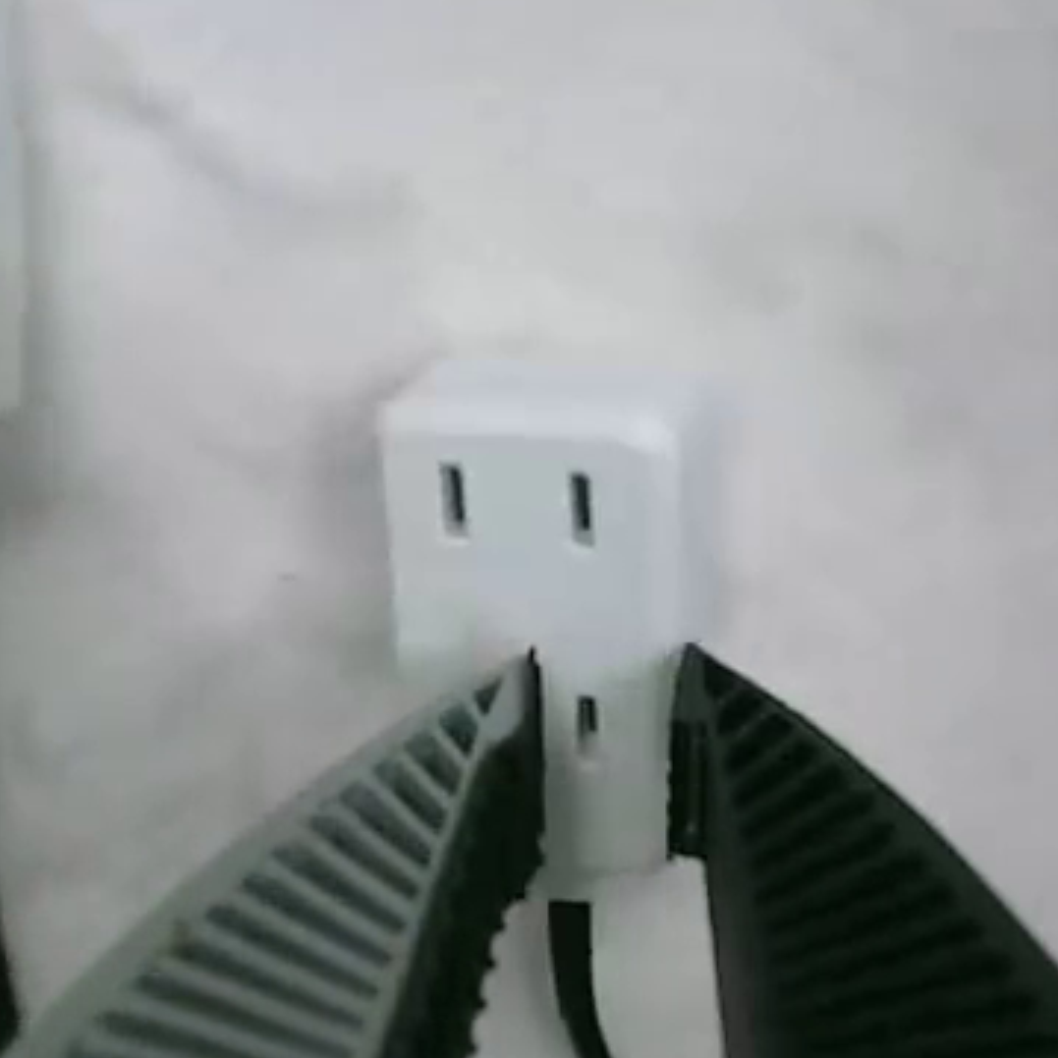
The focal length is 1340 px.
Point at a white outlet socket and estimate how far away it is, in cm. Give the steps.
Position in the image: (546, 499)
Endpoints: (392, 624), (701, 635)
Apparent size = sqrt((701 - 392)^2 + (635 - 624)^2) = 309 px
Real size ≈ 3.0 cm
Depth = focal length * real size / apparent size = 1340 * 3.0 / 309 = 13.0 cm
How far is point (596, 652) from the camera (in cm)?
12.7
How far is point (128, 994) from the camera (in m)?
0.089
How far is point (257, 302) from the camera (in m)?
0.123
